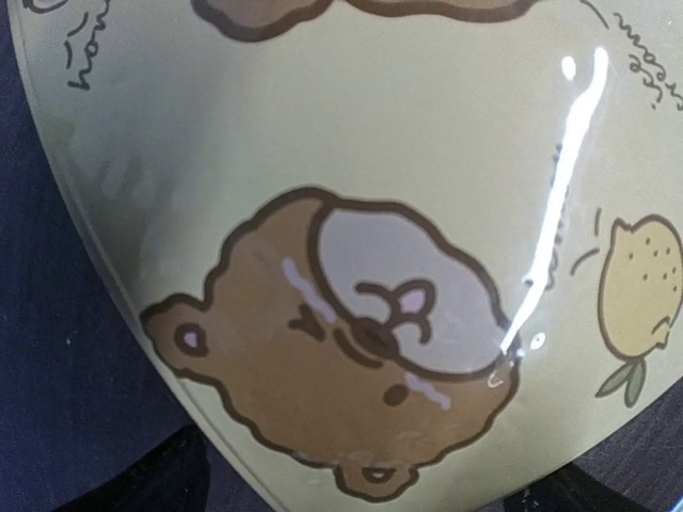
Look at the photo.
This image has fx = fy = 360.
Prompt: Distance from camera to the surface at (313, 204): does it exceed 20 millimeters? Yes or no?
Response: Yes

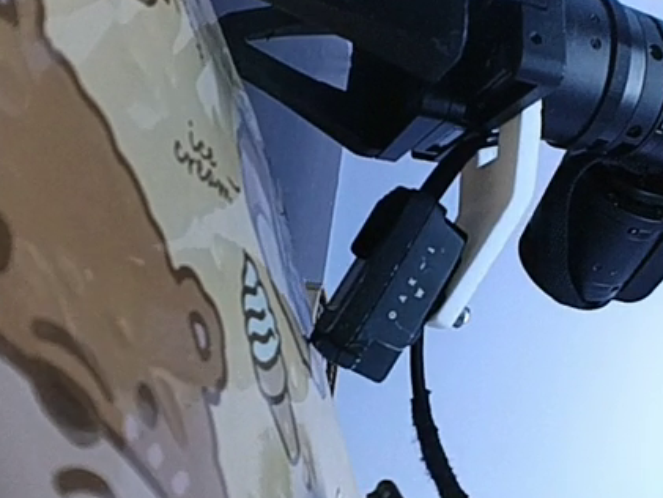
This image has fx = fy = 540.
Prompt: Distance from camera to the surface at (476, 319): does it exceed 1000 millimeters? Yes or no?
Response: No

